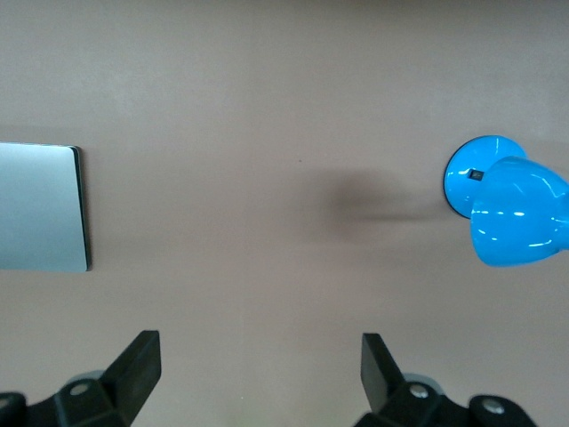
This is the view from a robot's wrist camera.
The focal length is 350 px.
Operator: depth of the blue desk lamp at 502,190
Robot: Roughly 34.0 cm from the viewpoint.
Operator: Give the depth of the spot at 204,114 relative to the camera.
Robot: That's 53.4 cm.
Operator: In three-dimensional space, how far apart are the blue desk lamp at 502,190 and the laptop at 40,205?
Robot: ~65.0 cm
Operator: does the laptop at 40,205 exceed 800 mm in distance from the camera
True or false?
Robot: false
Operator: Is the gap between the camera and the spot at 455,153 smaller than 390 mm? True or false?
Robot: false
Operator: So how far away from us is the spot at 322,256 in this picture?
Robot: It's 59.7 cm away.
